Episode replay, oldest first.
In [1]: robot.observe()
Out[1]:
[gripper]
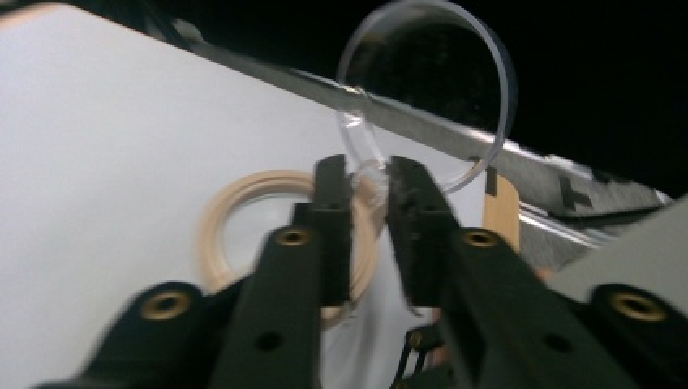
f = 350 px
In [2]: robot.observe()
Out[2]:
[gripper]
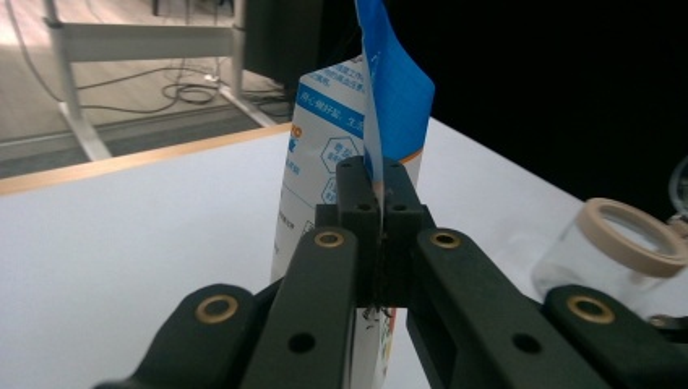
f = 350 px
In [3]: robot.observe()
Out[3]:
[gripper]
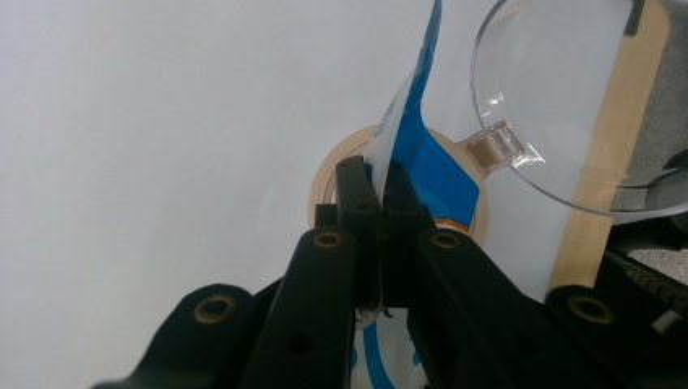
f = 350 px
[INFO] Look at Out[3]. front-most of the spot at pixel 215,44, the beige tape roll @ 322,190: the beige tape roll @ 322,190
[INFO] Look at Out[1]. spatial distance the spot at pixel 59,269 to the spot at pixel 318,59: 116.5 centimeters
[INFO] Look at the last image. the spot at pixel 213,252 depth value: 24.0 centimeters
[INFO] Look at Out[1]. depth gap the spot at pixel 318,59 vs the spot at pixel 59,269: 103.4 centimeters
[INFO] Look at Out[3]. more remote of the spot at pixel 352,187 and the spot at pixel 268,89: the spot at pixel 268,89
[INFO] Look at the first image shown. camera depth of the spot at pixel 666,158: 112.2 centimeters
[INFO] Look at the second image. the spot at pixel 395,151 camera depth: 13.6 centimeters
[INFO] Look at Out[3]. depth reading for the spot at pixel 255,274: 24.0 centimeters
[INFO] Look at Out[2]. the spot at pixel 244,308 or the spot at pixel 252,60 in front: the spot at pixel 244,308
